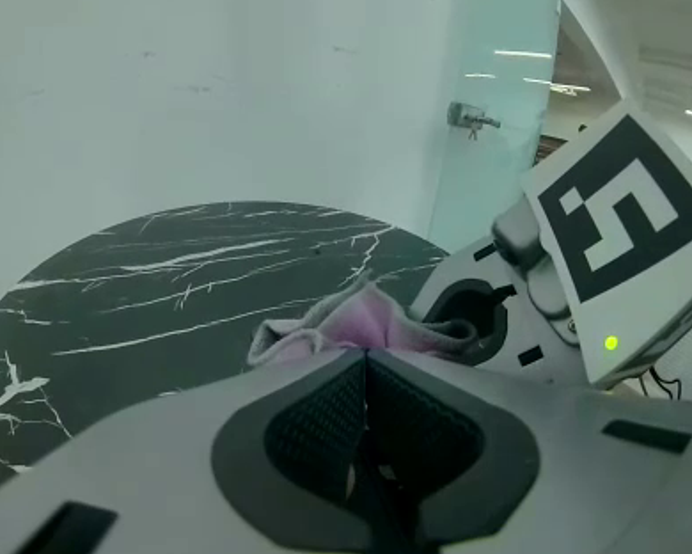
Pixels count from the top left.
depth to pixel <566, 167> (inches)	3.2
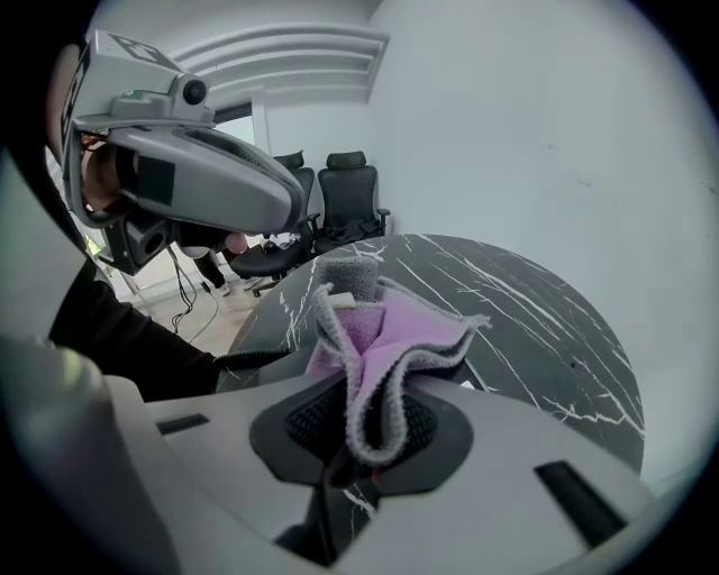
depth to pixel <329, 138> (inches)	48.6
